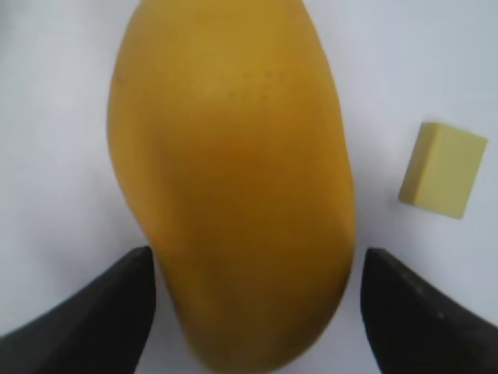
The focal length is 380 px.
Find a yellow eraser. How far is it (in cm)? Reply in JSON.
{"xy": [447, 156], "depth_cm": 14.0}
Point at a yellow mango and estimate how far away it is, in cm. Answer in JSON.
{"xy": [227, 143], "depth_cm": 7.9}
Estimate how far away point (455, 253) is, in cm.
15.8
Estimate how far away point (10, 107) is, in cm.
12.8
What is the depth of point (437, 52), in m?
0.146
